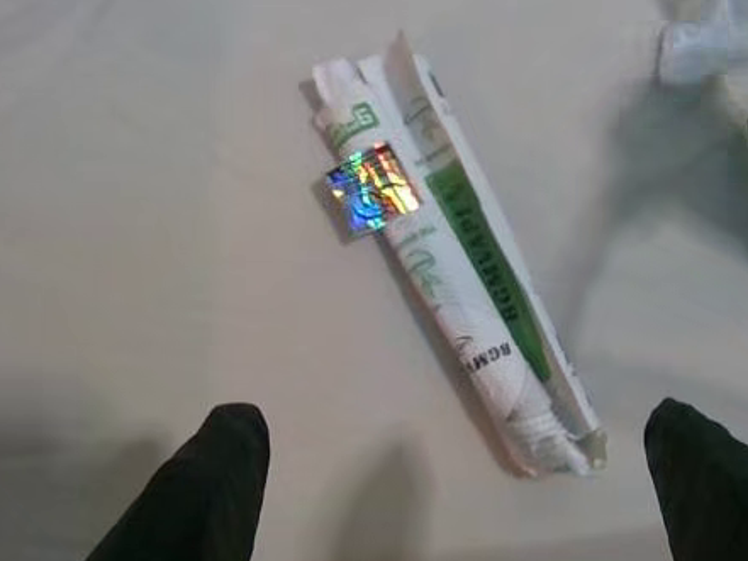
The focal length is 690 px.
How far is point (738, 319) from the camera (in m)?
0.209
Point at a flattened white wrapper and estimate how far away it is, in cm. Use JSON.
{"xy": [448, 251], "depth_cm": 19.4}
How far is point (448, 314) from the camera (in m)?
0.189
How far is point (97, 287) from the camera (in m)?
0.173
